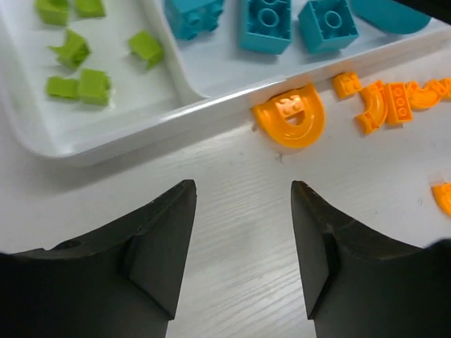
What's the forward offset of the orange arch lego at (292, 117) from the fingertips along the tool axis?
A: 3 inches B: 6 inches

A

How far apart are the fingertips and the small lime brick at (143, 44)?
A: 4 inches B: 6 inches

A

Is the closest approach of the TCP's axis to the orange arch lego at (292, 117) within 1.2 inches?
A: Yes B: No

B

